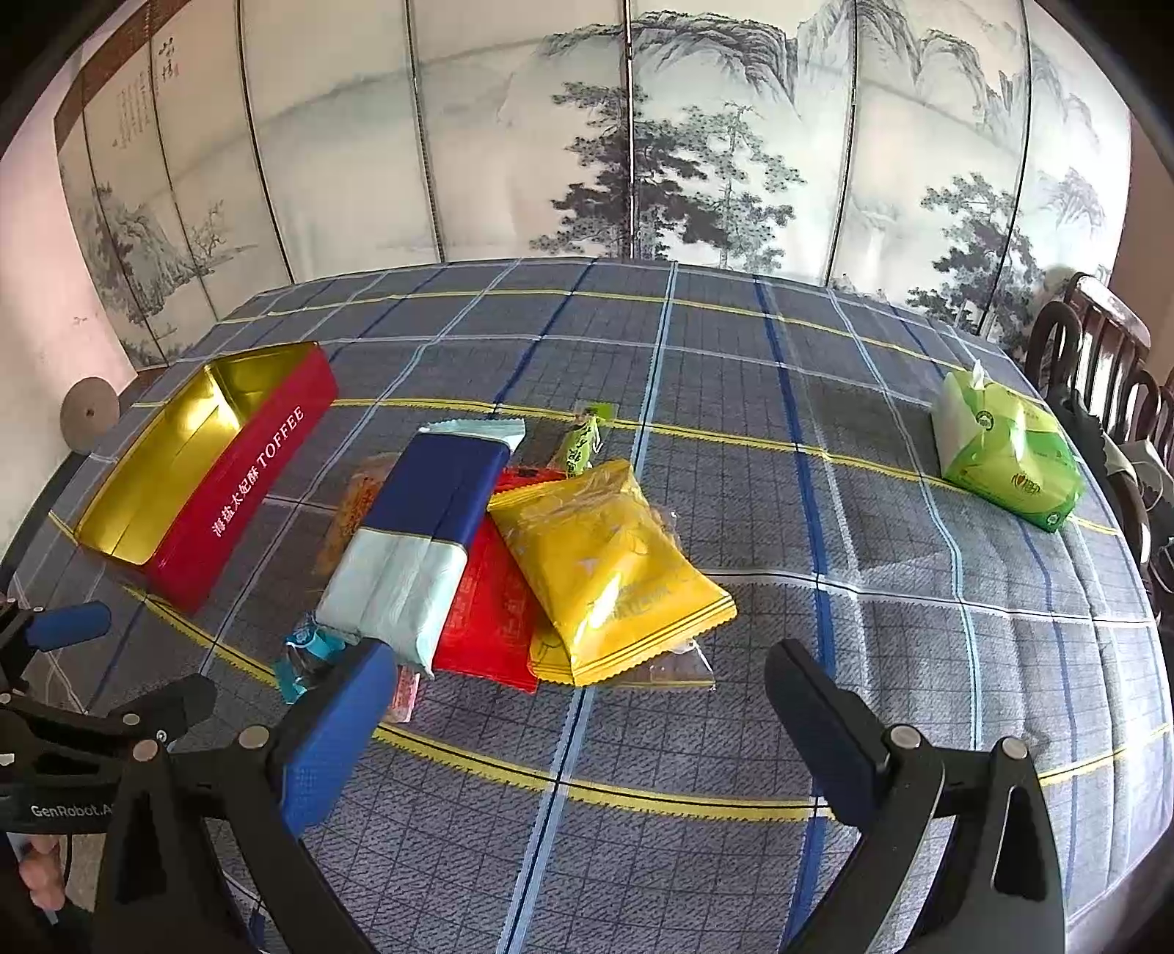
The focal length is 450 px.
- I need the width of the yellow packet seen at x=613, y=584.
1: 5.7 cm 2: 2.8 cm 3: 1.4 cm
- 1: 5.7 cm
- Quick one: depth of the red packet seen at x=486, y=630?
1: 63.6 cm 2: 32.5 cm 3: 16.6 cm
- 3: 16.6 cm
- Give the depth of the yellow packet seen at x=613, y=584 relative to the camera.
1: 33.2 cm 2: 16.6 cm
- 2: 16.6 cm
